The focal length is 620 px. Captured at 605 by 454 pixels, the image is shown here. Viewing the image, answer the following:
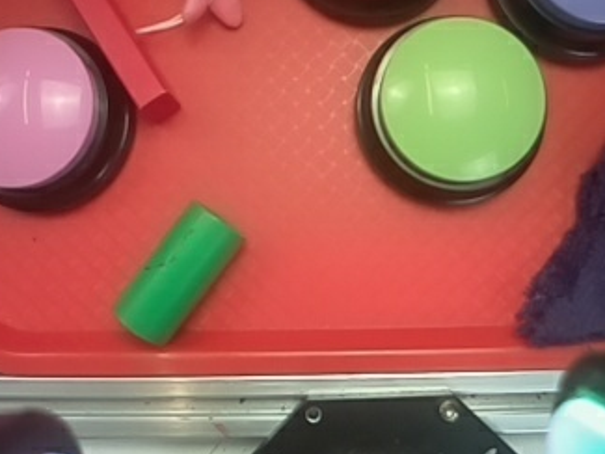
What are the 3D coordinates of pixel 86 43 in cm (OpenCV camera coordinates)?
(-10.0, -8.5, 28.5)

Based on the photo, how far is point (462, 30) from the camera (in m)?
0.260

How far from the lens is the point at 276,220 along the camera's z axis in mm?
292

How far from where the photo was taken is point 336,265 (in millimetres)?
291

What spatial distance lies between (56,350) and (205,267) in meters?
0.081

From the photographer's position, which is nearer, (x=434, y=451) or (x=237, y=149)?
(x=434, y=451)

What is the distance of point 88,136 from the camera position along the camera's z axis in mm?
266

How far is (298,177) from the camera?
0.963 ft

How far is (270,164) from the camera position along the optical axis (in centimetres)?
29.4

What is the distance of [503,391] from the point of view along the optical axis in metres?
0.277

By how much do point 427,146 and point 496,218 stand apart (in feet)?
0.195

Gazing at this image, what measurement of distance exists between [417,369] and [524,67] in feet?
0.461

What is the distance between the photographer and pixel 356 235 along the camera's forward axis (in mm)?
292

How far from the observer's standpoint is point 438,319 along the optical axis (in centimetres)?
28.9

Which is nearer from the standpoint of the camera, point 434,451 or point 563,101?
point 434,451

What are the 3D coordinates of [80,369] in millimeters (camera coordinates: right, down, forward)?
(-100, 64, 278)

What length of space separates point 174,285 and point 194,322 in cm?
3.3

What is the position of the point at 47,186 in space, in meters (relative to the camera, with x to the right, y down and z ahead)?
(-0.111, -0.017, 0.269)

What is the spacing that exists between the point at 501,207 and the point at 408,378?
0.305 feet

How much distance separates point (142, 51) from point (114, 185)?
6.5 centimetres
